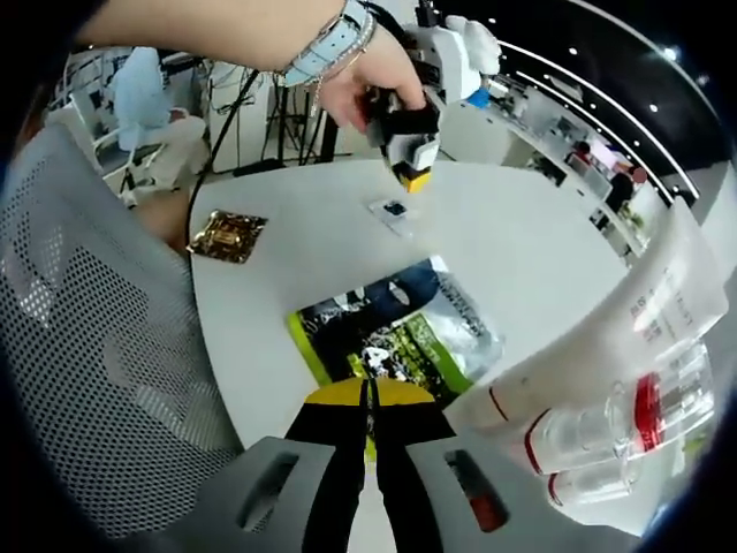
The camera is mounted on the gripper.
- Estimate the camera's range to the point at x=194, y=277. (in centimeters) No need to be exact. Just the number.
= 17
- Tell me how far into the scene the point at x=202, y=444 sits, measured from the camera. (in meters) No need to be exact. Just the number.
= 0.09
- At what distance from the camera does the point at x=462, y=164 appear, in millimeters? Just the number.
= 476
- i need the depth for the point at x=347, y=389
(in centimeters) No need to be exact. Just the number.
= 9
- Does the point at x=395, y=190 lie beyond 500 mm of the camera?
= no
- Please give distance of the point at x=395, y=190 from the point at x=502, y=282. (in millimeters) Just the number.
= 182
